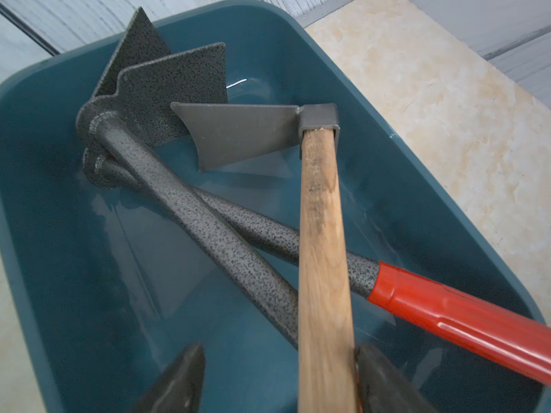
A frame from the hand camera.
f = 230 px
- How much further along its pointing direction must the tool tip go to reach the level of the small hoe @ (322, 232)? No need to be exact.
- 4 cm
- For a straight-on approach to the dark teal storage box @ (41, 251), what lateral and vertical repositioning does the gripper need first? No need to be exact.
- 15 cm left; 0 cm up
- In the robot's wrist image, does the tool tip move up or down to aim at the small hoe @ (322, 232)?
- Up
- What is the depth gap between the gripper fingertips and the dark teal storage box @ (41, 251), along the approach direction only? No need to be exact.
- 6 cm
